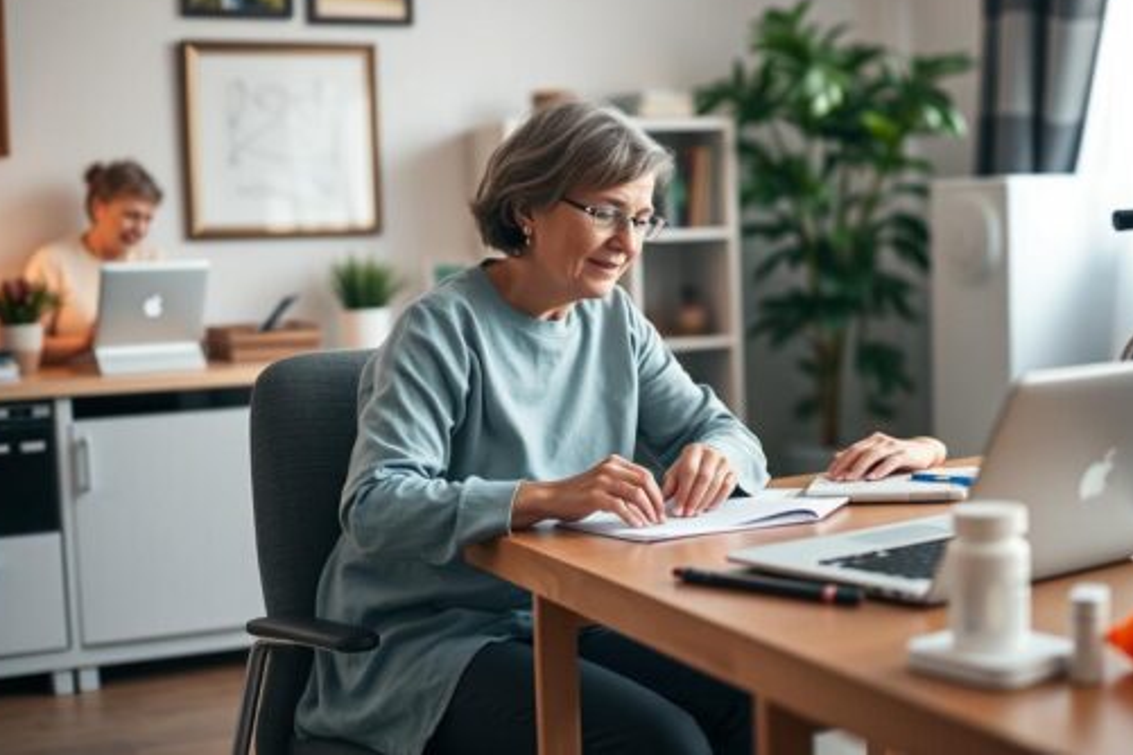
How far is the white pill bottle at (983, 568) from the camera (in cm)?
120.9
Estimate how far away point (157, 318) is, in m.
4.090
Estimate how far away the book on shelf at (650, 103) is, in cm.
477.7
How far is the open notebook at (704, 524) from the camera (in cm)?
186.1
